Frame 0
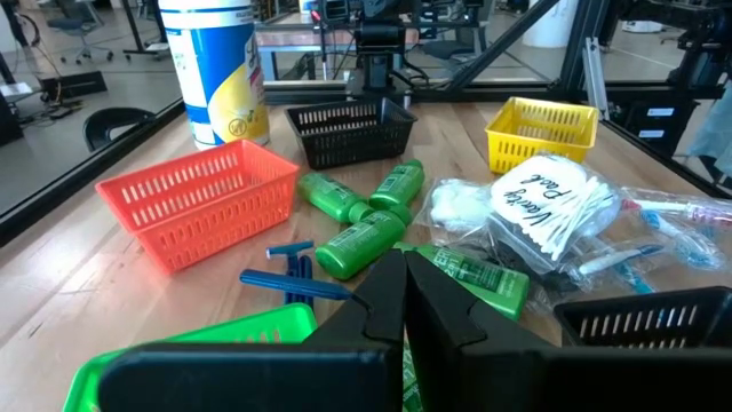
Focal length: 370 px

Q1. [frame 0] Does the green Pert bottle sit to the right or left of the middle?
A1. right

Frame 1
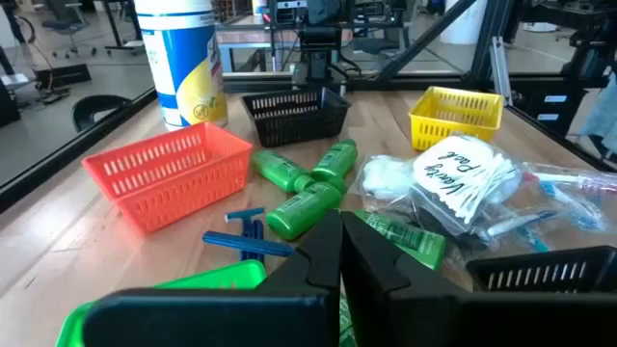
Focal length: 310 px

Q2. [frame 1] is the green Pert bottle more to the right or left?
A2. right

